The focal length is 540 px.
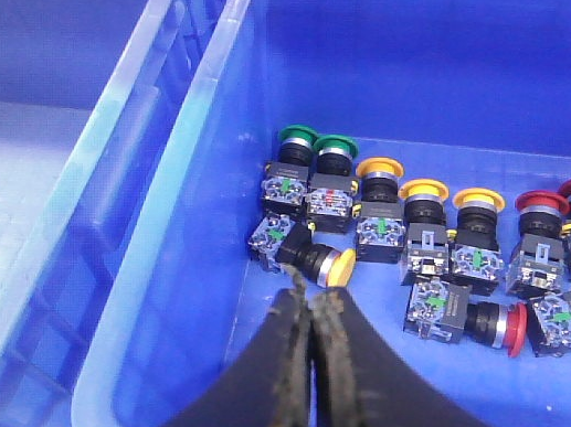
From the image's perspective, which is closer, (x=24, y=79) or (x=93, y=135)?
(x=93, y=135)

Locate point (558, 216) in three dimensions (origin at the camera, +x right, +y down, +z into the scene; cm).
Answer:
(20.0, 0.2, 39.2)

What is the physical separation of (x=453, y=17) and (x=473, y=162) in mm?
139

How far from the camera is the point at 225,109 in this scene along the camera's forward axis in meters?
0.33

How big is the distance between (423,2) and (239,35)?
12.8 centimetres

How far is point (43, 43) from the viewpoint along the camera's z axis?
453 mm

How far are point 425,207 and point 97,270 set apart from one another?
0.756 feet

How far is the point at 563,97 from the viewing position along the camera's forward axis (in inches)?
15.92

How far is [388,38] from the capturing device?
38.9 cm

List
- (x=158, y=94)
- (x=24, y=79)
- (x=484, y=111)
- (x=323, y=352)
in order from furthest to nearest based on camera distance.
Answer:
(x=24, y=79) > (x=484, y=111) > (x=158, y=94) > (x=323, y=352)

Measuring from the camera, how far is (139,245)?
25.2 centimetres

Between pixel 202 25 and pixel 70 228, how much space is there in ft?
0.75

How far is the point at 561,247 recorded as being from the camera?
0.38m

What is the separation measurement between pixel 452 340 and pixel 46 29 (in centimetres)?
38.9

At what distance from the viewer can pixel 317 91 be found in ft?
1.45

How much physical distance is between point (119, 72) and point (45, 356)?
0.523ft

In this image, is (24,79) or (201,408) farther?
(24,79)

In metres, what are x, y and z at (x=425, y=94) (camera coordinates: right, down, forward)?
(0.112, -0.095, 0.426)

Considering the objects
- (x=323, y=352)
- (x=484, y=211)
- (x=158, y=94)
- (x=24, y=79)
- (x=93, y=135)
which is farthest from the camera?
(x=24, y=79)

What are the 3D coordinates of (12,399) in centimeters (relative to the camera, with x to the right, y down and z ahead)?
(-12.0, 8.2, 24.8)

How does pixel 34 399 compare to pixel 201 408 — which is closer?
pixel 201 408

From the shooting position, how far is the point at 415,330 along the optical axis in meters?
0.38

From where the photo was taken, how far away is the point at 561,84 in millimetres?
394
